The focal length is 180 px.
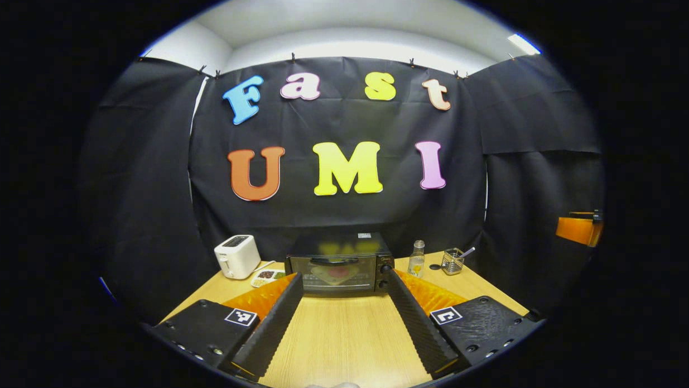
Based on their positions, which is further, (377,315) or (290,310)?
(377,315)

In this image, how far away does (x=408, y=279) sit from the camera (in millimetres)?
117

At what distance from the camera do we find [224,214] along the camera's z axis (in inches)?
29.05

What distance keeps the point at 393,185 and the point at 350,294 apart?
1.938ft

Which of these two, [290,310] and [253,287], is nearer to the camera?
[290,310]

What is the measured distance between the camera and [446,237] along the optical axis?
862mm

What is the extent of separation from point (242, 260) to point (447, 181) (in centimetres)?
106.0

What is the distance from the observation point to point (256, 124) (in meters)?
0.781

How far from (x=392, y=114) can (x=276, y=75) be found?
0.732 metres

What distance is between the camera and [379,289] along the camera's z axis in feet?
1.524

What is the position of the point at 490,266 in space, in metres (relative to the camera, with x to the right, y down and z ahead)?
(0.876, 0.486, 0.709)

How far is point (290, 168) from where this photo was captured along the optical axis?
2.651 feet

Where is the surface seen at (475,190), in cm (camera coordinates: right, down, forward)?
(77.2, -3.2, 84.6)

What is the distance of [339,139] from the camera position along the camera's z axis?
829mm

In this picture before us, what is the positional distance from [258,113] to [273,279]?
0.895 metres

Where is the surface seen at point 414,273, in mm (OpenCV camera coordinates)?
(240, 311, 524)

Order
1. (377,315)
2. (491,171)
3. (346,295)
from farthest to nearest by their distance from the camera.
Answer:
1. (491,171)
2. (346,295)
3. (377,315)

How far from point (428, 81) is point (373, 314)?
1.349 meters

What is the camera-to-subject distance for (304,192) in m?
0.814

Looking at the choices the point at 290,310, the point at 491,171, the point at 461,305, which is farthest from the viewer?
the point at 491,171

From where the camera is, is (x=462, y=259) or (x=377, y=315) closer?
(x=377, y=315)

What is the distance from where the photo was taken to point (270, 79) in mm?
773

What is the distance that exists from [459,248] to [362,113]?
3.384 feet
